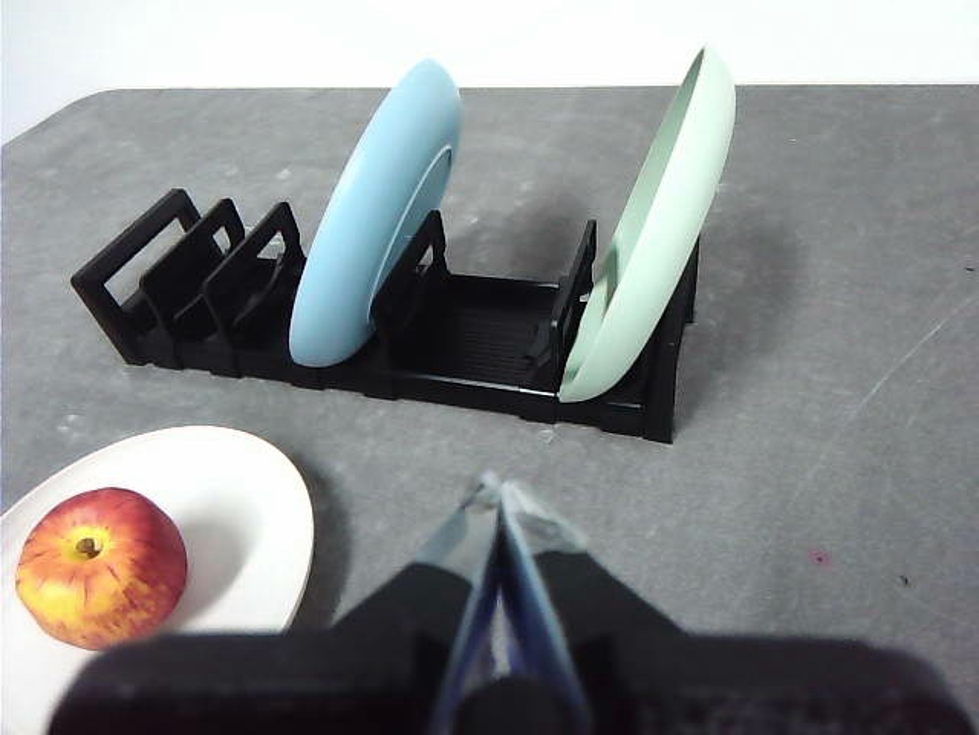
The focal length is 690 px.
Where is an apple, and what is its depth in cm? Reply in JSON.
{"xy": [103, 567], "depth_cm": 31.0}
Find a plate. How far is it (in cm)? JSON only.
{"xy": [247, 504], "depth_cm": 39.3}
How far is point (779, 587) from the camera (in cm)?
33.1
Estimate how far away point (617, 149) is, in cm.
64.4
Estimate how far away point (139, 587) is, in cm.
31.9
